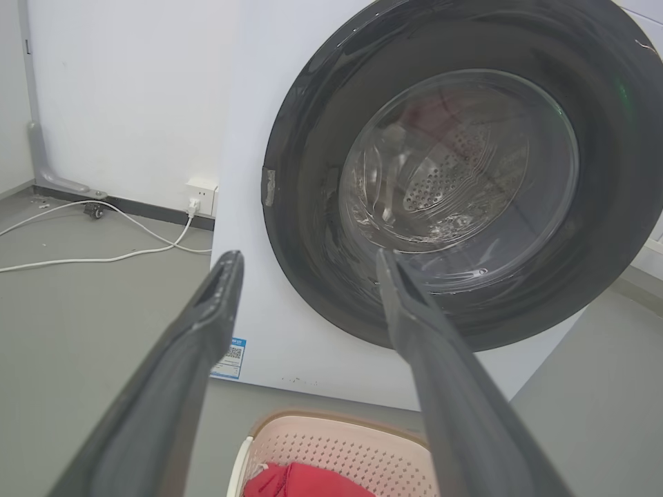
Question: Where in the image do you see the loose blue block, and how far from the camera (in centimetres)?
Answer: I can't answer that: there isn't a loose blue block in the photo.

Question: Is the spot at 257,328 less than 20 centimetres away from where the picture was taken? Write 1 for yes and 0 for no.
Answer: 0

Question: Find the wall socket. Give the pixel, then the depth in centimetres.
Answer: 199,195, 110.8 centimetres

